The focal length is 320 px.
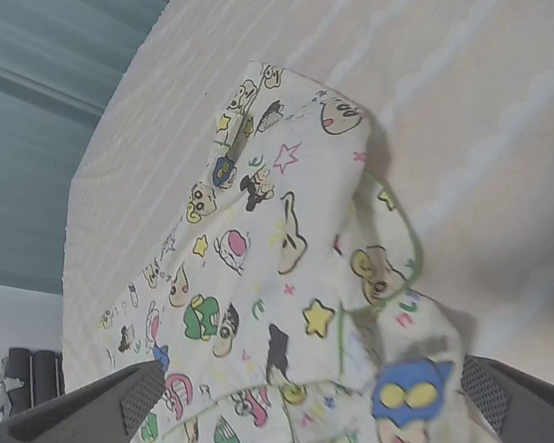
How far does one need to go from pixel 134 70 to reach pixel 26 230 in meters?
1.43

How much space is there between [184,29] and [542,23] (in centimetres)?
72.9

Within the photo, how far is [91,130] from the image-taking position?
57.23 inches

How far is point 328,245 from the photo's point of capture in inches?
7.57

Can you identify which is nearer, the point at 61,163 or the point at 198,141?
the point at 198,141

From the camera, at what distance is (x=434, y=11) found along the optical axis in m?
0.20

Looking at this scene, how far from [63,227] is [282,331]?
207.4 cm

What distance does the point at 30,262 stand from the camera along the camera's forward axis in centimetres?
186.8

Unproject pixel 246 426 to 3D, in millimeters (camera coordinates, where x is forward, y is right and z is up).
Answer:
(244, -29, -174)

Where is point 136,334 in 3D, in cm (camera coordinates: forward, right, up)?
(43.5, -20.8, -16.5)

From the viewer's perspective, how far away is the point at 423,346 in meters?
0.17

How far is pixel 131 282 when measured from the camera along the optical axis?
0.45 meters

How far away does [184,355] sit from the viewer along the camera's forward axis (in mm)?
329

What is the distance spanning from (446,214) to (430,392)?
0.335ft

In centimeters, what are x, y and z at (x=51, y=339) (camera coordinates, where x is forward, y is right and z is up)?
(195.3, -162.9, -84.7)

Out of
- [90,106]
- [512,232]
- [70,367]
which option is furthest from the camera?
[90,106]

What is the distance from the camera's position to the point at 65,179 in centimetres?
157.9

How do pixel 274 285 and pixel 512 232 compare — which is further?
pixel 274 285

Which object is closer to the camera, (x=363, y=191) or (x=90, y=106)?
(x=363, y=191)

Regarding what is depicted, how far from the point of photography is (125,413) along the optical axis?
0.240 feet

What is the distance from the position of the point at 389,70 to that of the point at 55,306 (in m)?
2.70

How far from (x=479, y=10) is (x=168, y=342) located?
0.45 m

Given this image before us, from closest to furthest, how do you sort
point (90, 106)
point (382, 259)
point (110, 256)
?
point (382, 259), point (110, 256), point (90, 106)
